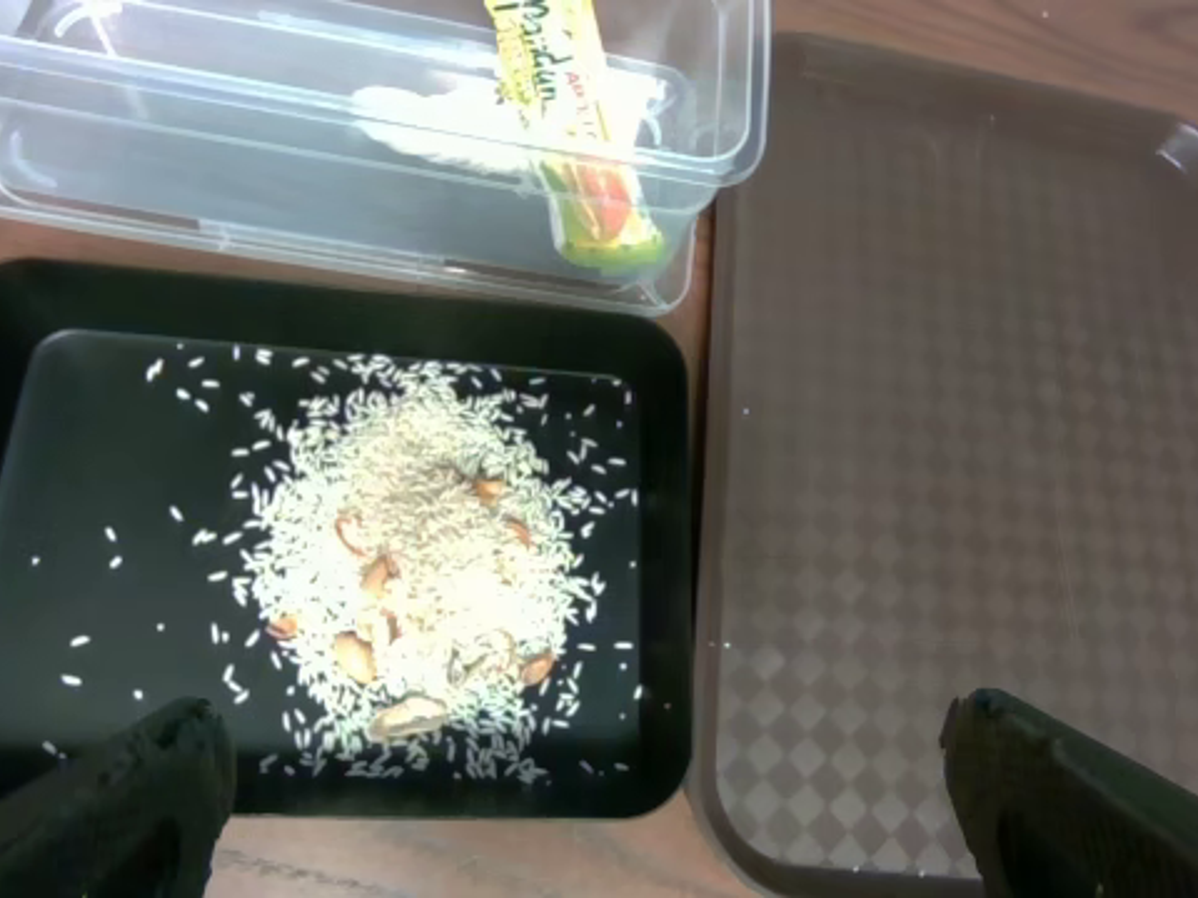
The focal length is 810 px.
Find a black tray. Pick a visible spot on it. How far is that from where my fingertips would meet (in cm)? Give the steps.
Where the fingertips would meet: pixel (574, 737), depth ≈ 9.5 cm
Black tray: pixel (58, 447), depth ≈ 30.9 cm
Forward = object depth - fingertip depth = 30.9 - 9.5 = 21.4 cm
Right of the fingertips ≈ -20.1 cm
Down from the fingertips ≈ -3.5 cm
Straight-line distance = √(forward² + right² + down²) = √(21.4² + (-20.1)² + (-3.5)²) = 29.6 cm
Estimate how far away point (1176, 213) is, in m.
0.440
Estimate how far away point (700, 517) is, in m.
0.343
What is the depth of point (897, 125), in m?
0.428
